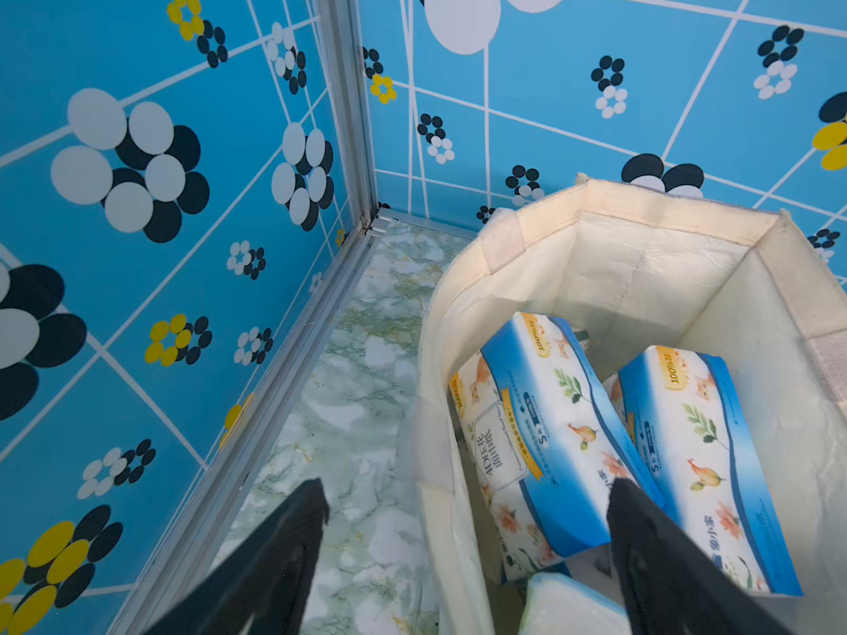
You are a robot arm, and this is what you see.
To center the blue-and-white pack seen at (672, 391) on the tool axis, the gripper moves 5.7 inches to the right and 3.0 inches down.
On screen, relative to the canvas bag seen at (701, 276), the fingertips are lower.
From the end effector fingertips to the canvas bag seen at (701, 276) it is 12.1 inches.
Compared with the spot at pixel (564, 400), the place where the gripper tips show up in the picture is lower.
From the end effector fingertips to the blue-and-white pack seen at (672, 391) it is 8.2 inches.
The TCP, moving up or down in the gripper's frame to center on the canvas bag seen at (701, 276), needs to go 1.5 inches down.
